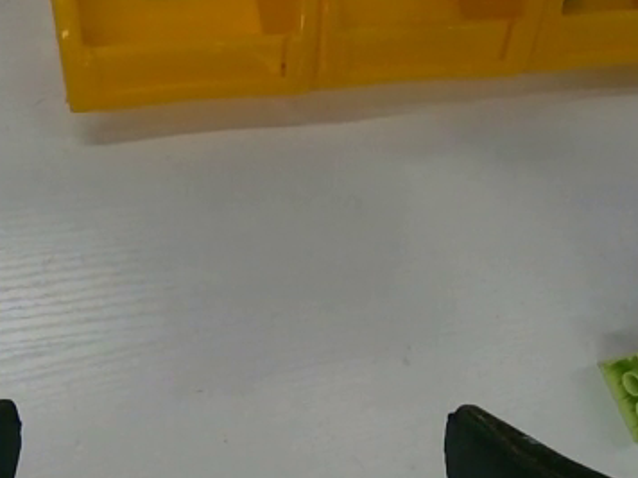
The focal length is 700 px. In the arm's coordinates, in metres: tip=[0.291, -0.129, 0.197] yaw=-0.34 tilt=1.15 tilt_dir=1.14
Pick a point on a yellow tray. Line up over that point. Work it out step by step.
Yellow tray: pixel (278, 15)
Where the gripper would land: (159, 474)
Offset right in the image ≈ 0.045 m
Offset up in the image ≈ 0.223 m
Image right, in the arm's axes = (cos(yaw), sin(yaw)) = (cos(-0.34), sin(-0.34)) = (0.943, -0.333)
Image up, in the arm's axes = (-sin(yaw), cos(yaw)) = (0.333, 0.943)
Move = offset right * image right + offset up * image up = 0.045 * (0.943, -0.333) + 0.223 * (0.333, 0.943) = (0.117, 0.195) m
Target = tip + move = (0.291, -0.129) + (0.117, 0.195) = (0.408, 0.066) m
Distance to move = sqrt(0.117^2 + 0.195^2) = 0.227 m
Lined up before moving (within 0.02 m)? 0.227 >= 0.02, so no
